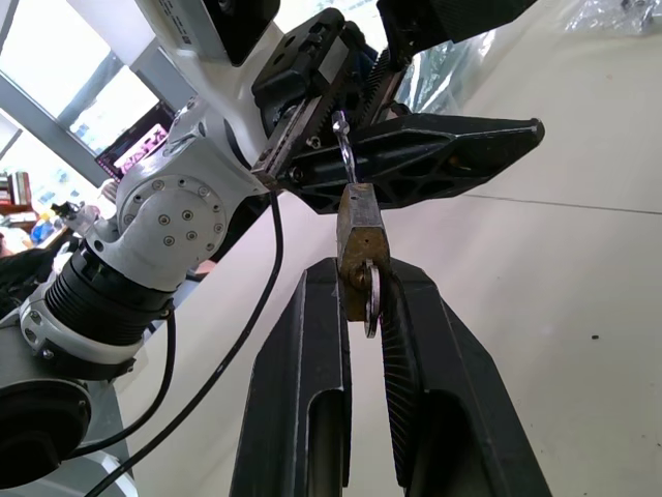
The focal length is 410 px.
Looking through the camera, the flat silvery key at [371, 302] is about eighty-three millimetres away.
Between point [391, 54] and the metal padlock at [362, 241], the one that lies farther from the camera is point [391, 54].
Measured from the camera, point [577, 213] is two hundred eighty-four millimetres away.
